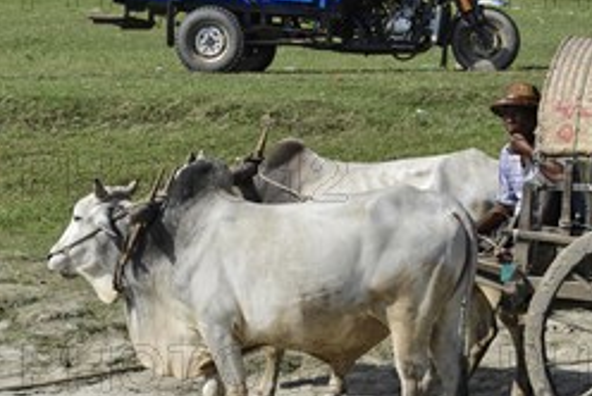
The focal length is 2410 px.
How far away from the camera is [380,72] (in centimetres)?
2026

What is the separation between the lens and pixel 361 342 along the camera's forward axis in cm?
1133

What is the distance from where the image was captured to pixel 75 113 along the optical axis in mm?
17803

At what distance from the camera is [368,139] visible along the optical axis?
17335mm

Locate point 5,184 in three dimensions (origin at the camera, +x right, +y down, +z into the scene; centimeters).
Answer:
(-202, -9, 1677)

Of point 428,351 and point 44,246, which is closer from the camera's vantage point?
point 428,351

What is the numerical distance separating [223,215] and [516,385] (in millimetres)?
1841

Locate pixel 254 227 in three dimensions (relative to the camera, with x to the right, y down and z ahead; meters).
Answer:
(-0.20, 0.14, 11.36)

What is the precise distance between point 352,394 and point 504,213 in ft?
4.78

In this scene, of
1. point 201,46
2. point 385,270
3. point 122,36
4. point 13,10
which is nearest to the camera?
point 385,270

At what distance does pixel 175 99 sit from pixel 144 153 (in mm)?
1012

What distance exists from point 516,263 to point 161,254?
170 centimetres

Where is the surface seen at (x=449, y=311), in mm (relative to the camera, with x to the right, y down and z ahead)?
(713, 525, 11178)

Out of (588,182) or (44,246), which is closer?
(588,182)

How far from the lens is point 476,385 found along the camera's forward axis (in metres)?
13.1

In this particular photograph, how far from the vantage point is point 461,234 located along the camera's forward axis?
1108cm

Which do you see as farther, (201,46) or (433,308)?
(201,46)

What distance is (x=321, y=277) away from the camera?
11092 millimetres

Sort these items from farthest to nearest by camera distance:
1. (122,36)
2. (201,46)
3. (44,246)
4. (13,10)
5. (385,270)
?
(13,10) → (122,36) → (201,46) → (44,246) → (385,270)

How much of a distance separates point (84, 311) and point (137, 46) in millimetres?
9077

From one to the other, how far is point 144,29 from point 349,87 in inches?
159

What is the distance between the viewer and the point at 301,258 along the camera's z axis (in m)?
11.2

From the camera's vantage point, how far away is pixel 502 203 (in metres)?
12.0
